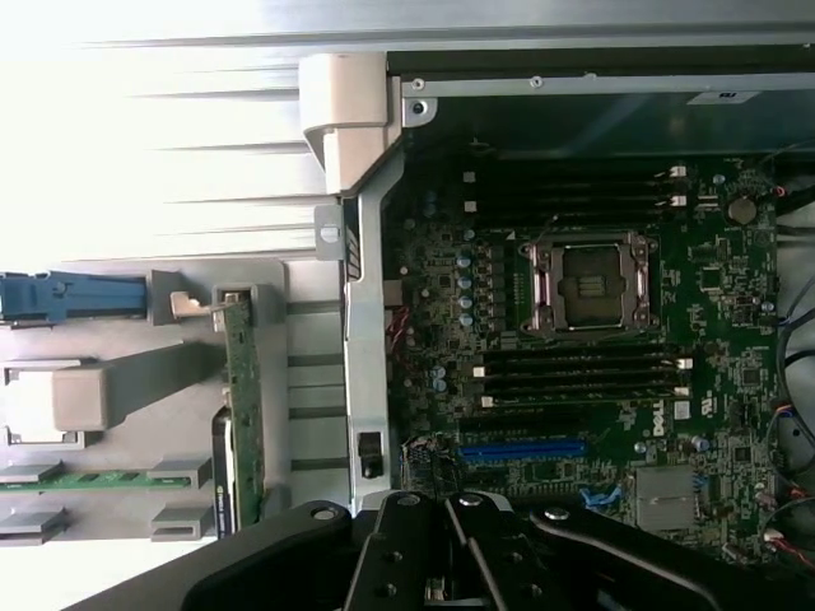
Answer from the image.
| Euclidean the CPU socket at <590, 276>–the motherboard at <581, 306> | 22 millimetres |
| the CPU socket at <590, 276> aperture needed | 85 millimetres |
